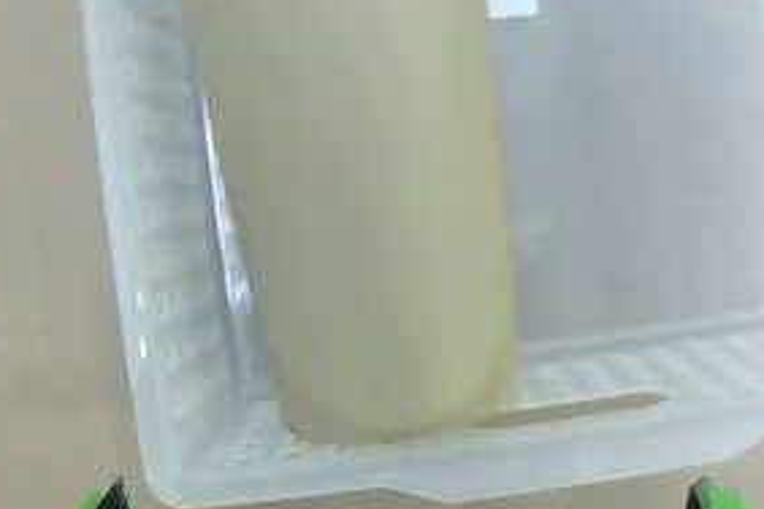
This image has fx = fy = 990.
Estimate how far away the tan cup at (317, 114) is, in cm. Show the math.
Physical span ≈ 7.2 cm
Edge pixels: (211, 132), (494, 85)
Span in pixels = √((494 − 211)² + (132 − 85)²) = 287 px
Depth = focal length × physical span / span in pixels = 990 × 7.2 / 287 = 24.8 cm
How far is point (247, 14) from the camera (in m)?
0.225
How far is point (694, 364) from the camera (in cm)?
27.8
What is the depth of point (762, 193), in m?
0.301
